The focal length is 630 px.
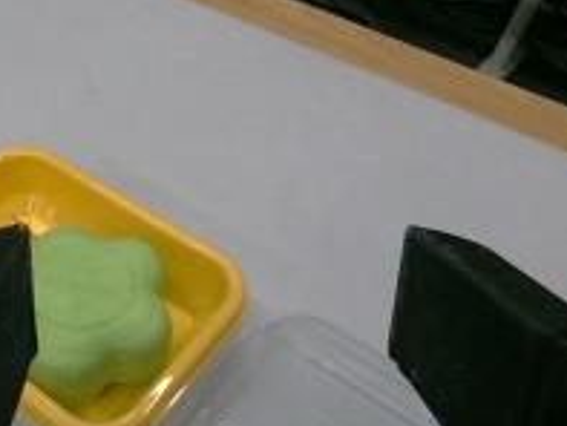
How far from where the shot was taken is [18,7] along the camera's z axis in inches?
15.63

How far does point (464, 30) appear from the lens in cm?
178.1

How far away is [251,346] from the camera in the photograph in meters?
0.252

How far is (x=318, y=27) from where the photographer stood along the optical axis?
1.540ft

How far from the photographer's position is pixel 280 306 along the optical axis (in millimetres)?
270

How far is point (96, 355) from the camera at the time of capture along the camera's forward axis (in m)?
0.192

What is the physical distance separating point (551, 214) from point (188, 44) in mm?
225

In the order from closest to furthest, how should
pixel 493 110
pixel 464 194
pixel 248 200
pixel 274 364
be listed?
pixel 274 364
pixel 248 200
pixel 464 194
pixel 493 110

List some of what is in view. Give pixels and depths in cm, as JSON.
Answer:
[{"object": "yellow soap dish", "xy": [205, 286], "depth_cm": 24.1}, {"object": "green flower-shaped soap", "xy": [102, 306], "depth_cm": 20.0}]

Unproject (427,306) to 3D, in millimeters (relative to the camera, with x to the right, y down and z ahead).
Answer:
(20, 14, 96)

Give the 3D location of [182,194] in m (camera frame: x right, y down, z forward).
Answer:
(-0.050, -0.009, 0.306)

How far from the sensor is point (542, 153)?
1.227 ft

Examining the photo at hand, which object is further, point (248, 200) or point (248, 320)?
point (248, 200)

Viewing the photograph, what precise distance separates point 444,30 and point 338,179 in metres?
1.557

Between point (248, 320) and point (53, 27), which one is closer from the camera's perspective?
point (248, 320)

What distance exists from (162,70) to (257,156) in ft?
0.294

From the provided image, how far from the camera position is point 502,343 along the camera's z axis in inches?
3.18

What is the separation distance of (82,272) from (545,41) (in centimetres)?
183.8
